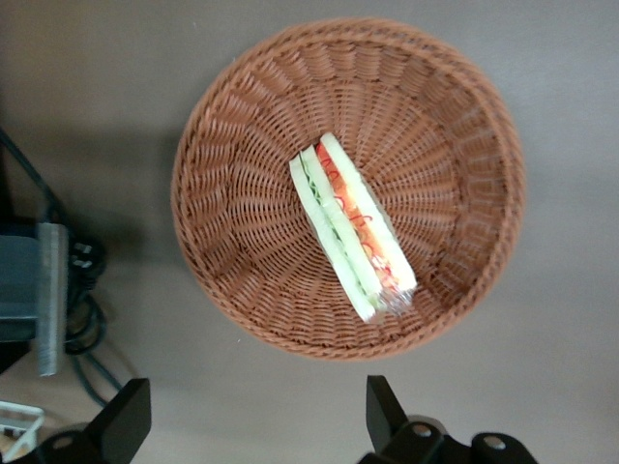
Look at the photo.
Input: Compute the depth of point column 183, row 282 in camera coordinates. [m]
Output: 0.406 m
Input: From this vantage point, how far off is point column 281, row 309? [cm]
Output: 37.7 cm
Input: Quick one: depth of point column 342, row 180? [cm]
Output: 29.3 cm
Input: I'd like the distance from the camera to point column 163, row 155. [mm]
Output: 361 mm
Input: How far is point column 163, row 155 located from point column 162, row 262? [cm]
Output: 11.4 cm
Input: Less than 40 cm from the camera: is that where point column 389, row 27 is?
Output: yes
